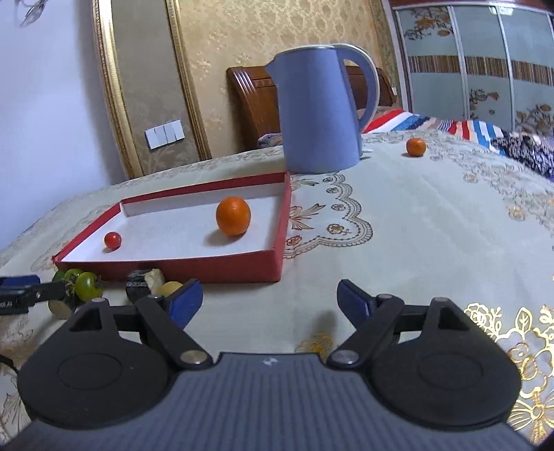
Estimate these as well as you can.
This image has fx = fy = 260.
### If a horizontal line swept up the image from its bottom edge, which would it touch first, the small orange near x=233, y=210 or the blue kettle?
the small orange

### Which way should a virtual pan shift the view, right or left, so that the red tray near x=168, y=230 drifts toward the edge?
right

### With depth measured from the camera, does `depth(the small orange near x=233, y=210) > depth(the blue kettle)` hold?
no

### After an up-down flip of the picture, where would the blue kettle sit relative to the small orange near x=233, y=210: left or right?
right

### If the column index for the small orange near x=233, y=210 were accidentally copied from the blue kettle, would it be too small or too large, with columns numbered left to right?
too large

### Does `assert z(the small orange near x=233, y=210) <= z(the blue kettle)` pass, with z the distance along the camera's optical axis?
yes

